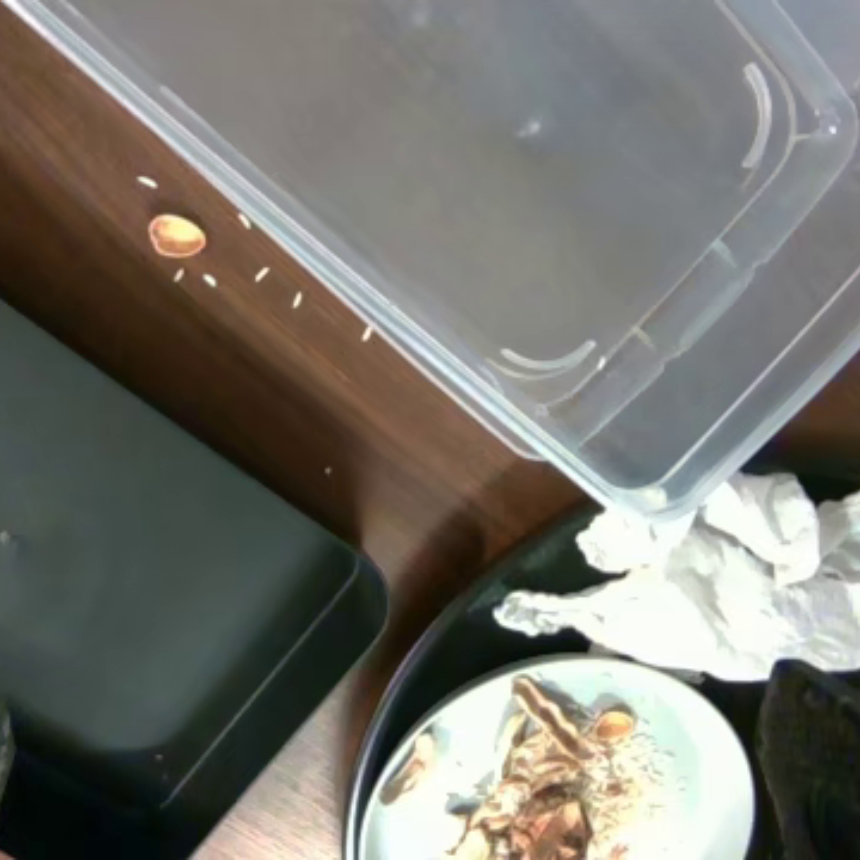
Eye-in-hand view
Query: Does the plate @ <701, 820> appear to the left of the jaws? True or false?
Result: False
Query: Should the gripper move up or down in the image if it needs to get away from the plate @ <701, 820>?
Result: up
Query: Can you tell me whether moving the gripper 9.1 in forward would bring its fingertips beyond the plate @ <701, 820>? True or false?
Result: True
